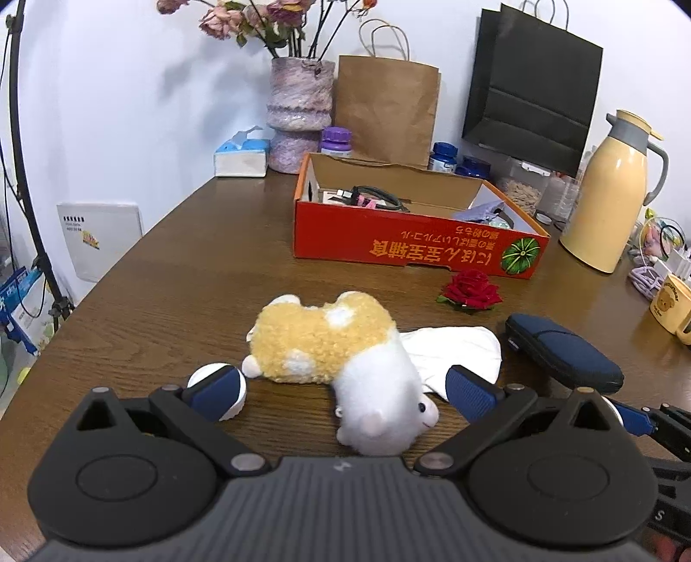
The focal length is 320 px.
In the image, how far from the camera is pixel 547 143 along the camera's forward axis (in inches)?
20.66

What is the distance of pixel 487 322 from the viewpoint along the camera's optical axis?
1.043 ft

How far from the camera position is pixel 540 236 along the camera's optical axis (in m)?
0.358

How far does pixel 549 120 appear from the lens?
1.631ft

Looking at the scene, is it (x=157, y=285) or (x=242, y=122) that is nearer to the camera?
(x=157, y=285)

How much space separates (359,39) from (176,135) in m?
0.503

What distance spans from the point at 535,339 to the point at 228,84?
2.531ft

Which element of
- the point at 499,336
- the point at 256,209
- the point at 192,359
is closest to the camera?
the point at 192,359

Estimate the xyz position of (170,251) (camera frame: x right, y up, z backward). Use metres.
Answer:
(-0.213, 0.046, -0.355)

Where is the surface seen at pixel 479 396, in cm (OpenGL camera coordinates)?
(5.0, -4.0, -10.6)

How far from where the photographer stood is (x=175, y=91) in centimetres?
61.0

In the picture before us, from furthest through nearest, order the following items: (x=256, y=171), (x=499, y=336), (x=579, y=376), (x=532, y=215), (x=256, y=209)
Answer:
1. (x=532, y=215)
2. (x=256, y=171)
3. (x=256, y=209)
4. (x=499, y=336)
5. (x=579, y=376)

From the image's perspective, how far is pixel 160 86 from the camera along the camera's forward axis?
60.0 centimetres

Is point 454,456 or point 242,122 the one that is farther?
point 242,122

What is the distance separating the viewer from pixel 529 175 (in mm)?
581

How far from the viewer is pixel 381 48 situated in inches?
21.58

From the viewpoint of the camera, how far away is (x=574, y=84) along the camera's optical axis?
0.435m

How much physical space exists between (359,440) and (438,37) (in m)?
0.744

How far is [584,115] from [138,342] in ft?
2.742

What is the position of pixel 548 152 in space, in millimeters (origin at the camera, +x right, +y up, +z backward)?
(431, 285, -533)

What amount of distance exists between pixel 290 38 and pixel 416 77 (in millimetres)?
255

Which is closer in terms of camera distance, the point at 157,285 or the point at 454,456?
the point at 454,456

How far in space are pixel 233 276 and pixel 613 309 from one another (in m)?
0.551
